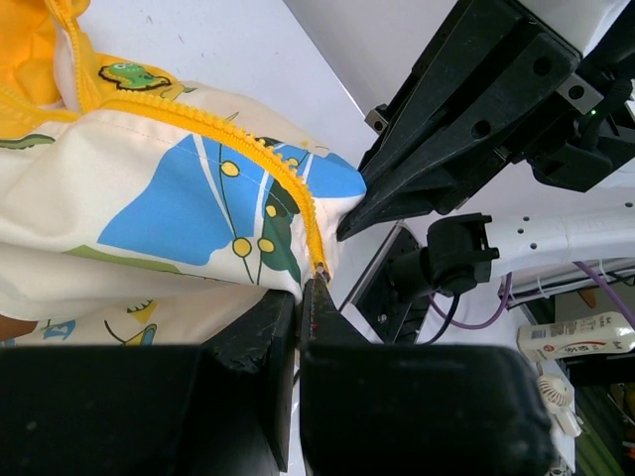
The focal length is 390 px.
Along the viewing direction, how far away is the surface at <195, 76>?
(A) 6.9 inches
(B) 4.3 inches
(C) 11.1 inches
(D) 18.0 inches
D
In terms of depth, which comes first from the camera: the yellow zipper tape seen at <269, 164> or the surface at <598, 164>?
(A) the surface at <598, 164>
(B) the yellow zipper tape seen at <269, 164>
B
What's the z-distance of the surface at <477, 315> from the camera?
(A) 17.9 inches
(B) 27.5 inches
B
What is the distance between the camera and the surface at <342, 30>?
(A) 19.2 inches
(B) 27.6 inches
B
